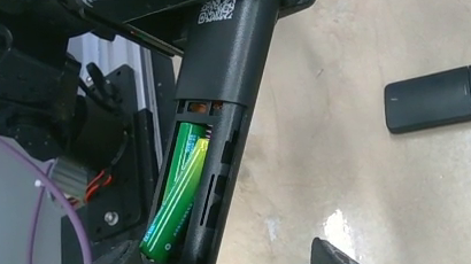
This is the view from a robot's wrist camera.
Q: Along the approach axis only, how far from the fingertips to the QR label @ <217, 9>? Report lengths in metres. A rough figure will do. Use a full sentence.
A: For the fingertips to be even with the QR label @ <217, 9>, the arm must advance 0.06 m.
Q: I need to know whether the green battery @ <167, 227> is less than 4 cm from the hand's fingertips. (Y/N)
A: Y
